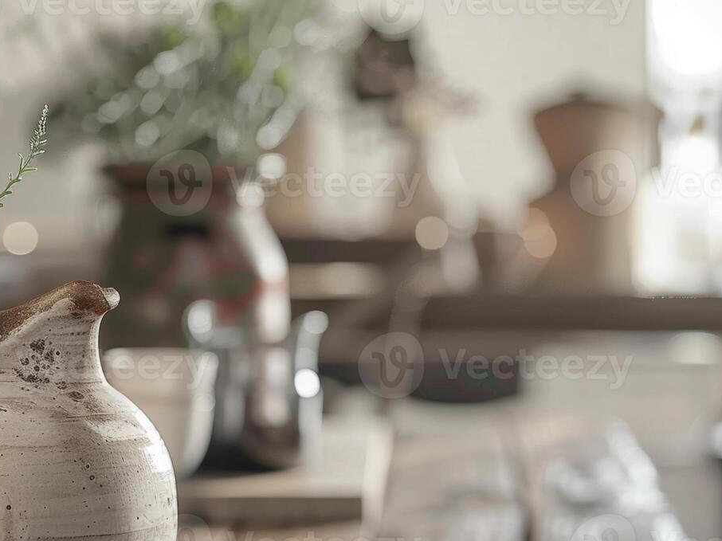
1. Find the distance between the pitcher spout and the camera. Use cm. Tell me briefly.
I'd estimate 85.0 centimetres.
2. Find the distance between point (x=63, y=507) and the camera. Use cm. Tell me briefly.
I'd estimate 82.9 centimetres.
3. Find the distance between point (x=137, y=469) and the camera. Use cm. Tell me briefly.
I'd estimate 86.0 centimetres.
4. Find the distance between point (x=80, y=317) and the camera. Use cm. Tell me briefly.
I'd estimate 85.9 centimetres.
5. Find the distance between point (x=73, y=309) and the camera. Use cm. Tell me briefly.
I'd estimate 85.4 centimetres.
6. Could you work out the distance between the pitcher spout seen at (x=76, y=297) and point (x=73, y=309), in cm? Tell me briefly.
About 0.7 centimetres apart.
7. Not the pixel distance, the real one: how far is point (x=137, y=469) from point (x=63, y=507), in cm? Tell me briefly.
~4.5 centimetres
